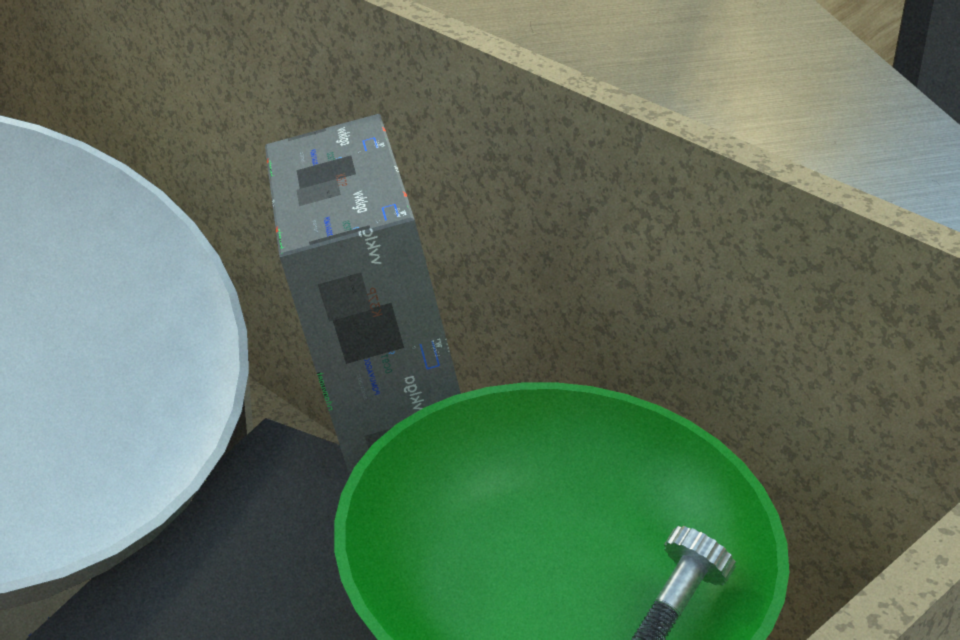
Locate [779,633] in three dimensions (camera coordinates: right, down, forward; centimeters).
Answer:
(10.4, 10.8, 52.9)

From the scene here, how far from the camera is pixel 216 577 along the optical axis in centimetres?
44.9

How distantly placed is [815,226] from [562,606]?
0.434 feet

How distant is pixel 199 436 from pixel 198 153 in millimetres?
207

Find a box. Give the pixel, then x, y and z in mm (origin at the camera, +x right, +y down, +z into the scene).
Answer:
(358, 280), at (-35, -11, 443)

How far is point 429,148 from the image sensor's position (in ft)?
1.839

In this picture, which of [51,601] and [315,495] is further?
[51,601]

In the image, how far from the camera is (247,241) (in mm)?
679

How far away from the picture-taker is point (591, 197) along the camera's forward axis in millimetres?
509

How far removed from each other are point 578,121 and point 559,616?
0.167 meters

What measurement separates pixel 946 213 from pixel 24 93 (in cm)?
50.9

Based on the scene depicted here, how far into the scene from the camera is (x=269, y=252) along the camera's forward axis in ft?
2.196

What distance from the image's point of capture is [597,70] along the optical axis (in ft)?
3.345

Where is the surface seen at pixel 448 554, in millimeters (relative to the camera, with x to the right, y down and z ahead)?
(-9, 67, 434)

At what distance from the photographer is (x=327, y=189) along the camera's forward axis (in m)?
0.467

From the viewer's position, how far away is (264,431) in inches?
19.68

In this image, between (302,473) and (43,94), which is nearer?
(302,473)

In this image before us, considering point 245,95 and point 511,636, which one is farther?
point 245,95
